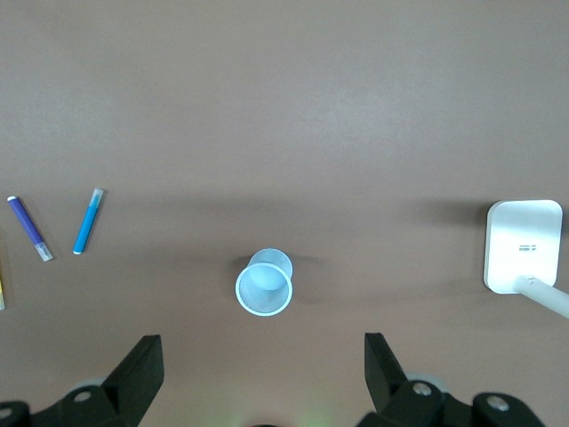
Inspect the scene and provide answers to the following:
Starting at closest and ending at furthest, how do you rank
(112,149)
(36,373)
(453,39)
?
1. (453,39)
2. (112,149)
3. (36,373)

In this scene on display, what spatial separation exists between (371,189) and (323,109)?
16.0 cm

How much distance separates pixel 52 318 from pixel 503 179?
0.89m

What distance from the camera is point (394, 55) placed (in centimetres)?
56.2

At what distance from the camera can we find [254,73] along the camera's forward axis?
57.7 centimetres

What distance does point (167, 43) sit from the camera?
22.59 inches

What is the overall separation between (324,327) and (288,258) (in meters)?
0.15

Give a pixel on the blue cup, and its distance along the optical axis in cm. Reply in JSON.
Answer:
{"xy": [264, 283], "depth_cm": 62.7}

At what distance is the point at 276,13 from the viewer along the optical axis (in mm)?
558

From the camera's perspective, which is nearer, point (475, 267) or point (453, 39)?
point (453, 39)

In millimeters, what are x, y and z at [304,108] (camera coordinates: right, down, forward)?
(30, -181, 584)

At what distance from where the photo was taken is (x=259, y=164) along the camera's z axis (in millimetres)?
604

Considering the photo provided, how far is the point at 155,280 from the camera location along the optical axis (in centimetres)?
65.4

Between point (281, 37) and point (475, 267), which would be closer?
point (281, 37)

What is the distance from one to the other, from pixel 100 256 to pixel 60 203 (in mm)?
121

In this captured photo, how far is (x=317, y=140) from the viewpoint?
59.3cm

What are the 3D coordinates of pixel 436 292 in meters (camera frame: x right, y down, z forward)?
(0.277, 0.143, 0.634)

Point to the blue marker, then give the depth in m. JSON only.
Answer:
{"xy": [87, 221], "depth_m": 0.627}

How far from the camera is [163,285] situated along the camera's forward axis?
655mm
